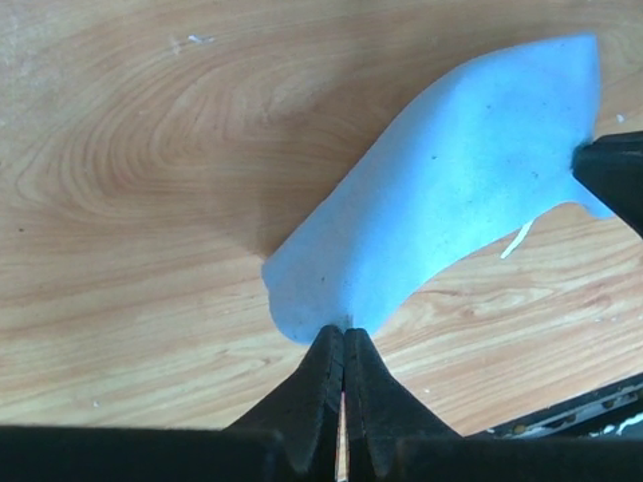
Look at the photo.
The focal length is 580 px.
Prompt: Quick one: the point at (x=579, y=297) or the point at (x=600, y=36), which is farther out from the camera?
Response: point at (x=579, y=297)

Prompt: Length of the straight line joining the point at (x=273, y=362) and the point at (x=620, y=174) (cm)? Roughly is fine. Digits only.
Response: 14

Prompt: What distance separates the point at (x=468, y=19) from the point at (x=600, y=36) (cm)? Roughly is fine. Digits only.
Response: 6

Prompt: Which one is more distant from the lens: the point at (x=273, y=362) or the point at (x=468, y=19)?
Response: point at (x=273, y=362)

Prompt: Judging from the image, how far is the point at (x=142, y=324) from the point at (x=121, y=110) (cm)? Roughly is fine. Digits only.
Response: 7

Prompt: Please tell me whether the point at (x=620, y=174) or the point at (x=142, y=324) is farther from the camera.
Response: point at (x=142, y=324)

Prompt: What is the depth value of the point at (x=121, y=110) (cm)? Roughly is fine. Digits only.
Response: 17

